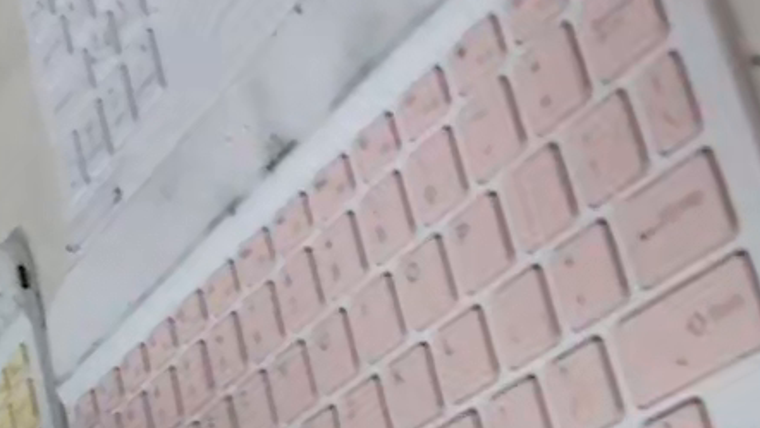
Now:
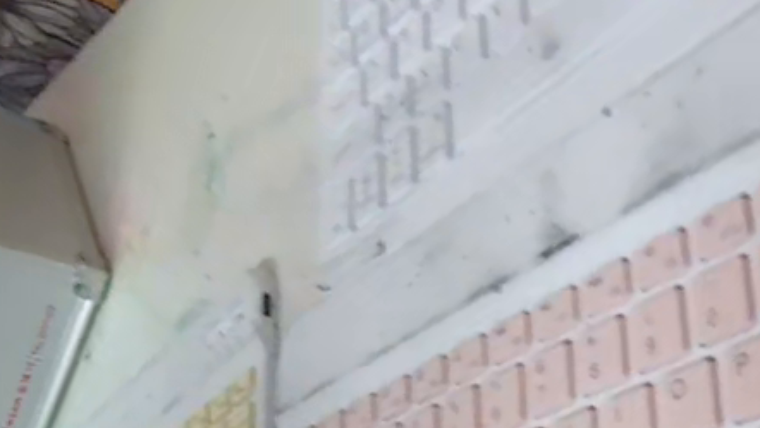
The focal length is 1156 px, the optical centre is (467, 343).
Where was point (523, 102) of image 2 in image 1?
[220, 13]
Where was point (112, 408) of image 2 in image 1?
out of view
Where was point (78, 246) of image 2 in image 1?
out of view
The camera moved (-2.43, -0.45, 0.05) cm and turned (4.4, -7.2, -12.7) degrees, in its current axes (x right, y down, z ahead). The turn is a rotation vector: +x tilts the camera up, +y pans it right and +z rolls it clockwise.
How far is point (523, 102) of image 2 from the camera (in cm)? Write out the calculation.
Same point in image 1: (220, 13)
Lens distortion: small, but non-square pixels can throw off triangulation
Depth ≈ 30.6 cm
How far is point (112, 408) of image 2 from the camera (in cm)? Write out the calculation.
Same point in image 1: out of view, so can't triangulate
Depth ≈ 49.6 cm
